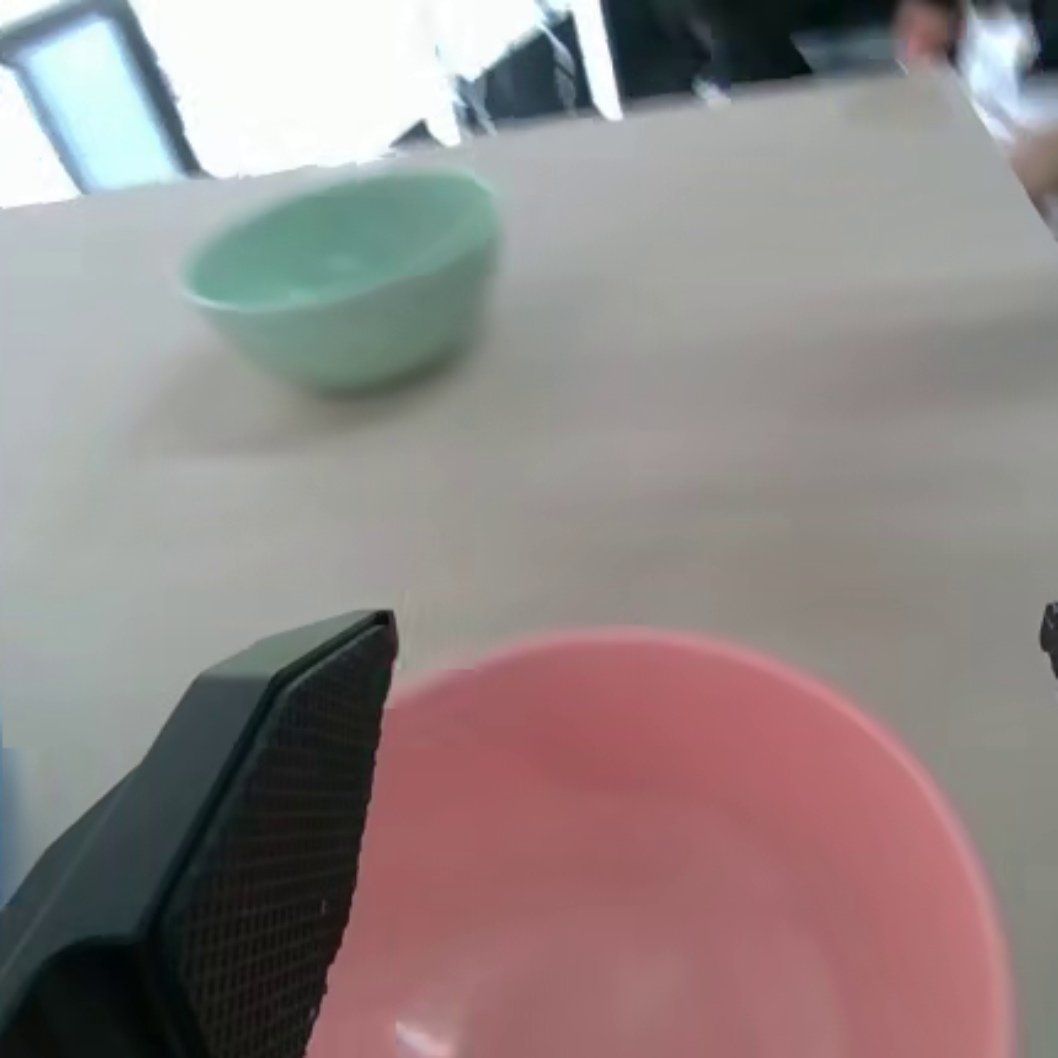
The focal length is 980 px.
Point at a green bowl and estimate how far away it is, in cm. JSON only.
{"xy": [340, 266], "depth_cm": 45.8}
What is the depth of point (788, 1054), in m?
0.181
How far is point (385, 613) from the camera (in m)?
0.103
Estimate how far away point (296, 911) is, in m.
0.074
